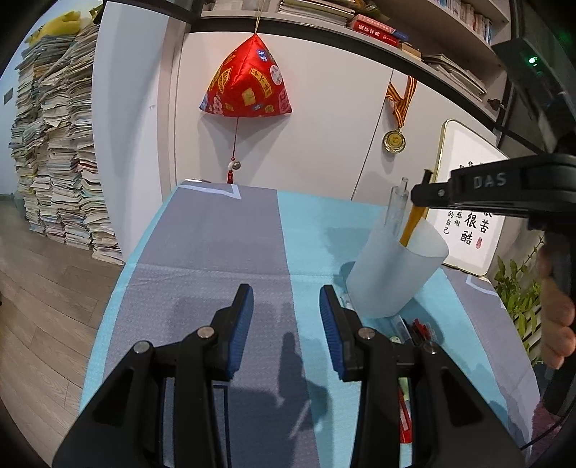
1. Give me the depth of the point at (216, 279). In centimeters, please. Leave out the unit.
20.8
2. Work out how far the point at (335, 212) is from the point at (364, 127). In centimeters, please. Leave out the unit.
30.3
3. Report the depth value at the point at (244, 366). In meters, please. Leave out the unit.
0.148
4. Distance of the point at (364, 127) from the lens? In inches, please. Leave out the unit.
19.7
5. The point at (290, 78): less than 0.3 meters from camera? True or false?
false
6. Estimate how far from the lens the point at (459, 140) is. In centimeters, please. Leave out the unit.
25.9
